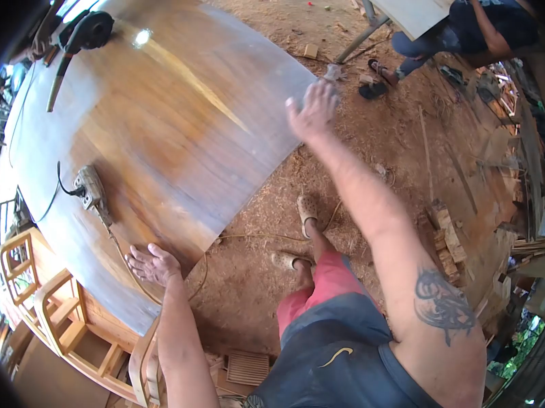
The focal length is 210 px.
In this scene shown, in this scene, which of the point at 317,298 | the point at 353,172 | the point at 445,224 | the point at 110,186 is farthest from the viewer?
the point at 445,224

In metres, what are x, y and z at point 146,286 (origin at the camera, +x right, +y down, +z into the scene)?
(-0.392, 0.247, 0.526)

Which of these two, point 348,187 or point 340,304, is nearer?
point 348,187

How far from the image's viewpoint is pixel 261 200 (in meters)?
1.28

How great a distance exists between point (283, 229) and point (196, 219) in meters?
0.85

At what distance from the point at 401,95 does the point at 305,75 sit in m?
1.33

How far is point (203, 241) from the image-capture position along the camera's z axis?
20.55 inches

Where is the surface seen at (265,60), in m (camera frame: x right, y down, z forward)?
(-0.026, -0.379, 0.459)

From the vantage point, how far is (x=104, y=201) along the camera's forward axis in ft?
1.46

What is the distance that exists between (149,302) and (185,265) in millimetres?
209

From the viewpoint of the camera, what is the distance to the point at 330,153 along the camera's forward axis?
40.7 cm

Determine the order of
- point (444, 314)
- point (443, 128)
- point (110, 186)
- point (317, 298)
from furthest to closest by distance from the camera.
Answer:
1. point (443, 128)
2. point (317, 298)
3. point (110, 186)
4. point (444, 314)

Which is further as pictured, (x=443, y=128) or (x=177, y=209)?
(x=443, y=128)

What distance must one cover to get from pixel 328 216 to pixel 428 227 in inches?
33.80

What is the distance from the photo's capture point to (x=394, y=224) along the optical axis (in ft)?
0.92

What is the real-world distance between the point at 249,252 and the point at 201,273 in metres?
0.37

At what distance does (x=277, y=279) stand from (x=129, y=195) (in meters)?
1.15

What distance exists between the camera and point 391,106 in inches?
49.69

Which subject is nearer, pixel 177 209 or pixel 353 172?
pixel 353 172

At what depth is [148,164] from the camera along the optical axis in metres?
0.47

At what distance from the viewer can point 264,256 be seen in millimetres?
1339

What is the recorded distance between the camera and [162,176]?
483 millimetres

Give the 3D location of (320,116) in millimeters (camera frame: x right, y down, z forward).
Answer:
(109, -208, 453)
